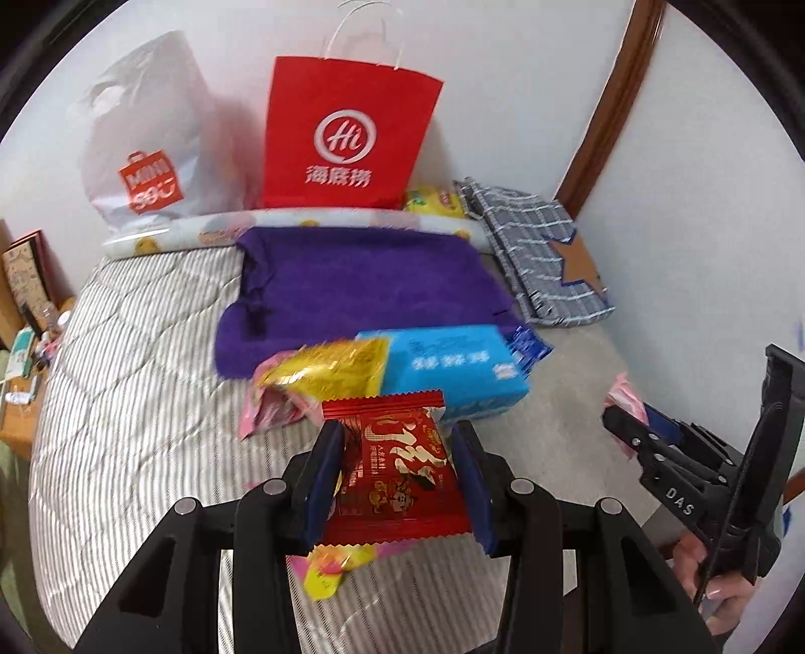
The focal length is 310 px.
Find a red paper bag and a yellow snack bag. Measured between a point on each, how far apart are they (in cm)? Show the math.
Red paper bag: pixel (345, 130), depth ≈ 34.6 cm
Yellow snack bag: pixel (342, 369), depth ≈ 19.3 cm
Offset in the image plane ≈ 31.6 cm
Depth offset = 34.6 - 19.3 = 15.3 cm
Distance = sqrt(offset in the image plane^2 + depth offset^2) = sqrt(31.6^2 + 15.3^2) = 35.1 cm
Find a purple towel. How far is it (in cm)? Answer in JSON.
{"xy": [311, 284], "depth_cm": 36.8}
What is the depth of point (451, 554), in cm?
21.9
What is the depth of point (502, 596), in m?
0.198
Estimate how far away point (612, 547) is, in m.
0.046
